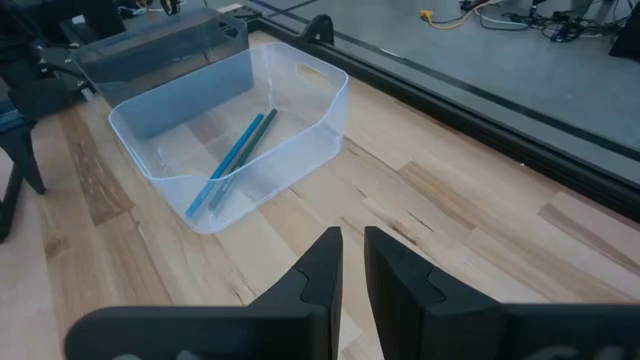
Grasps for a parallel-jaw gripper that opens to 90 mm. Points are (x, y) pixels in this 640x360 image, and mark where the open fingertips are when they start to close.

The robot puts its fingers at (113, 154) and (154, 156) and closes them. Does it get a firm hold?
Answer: No

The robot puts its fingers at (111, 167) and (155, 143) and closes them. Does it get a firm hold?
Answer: Yes

